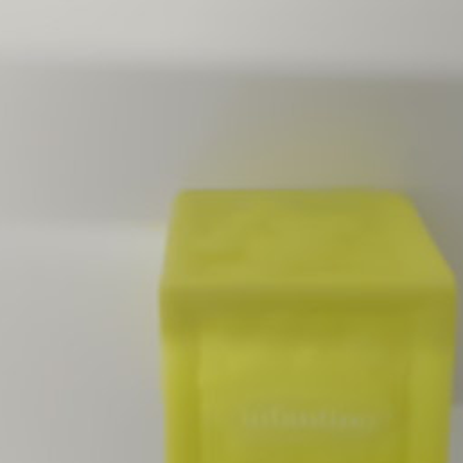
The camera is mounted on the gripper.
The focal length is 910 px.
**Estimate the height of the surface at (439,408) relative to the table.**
2.0 in

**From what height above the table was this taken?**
7.9 in

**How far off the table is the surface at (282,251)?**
1.4 in

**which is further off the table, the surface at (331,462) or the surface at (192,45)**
the surface at (331,462)

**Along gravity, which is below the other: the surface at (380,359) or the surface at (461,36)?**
the surface at (461,36)

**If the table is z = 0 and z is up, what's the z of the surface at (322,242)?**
1.2 in

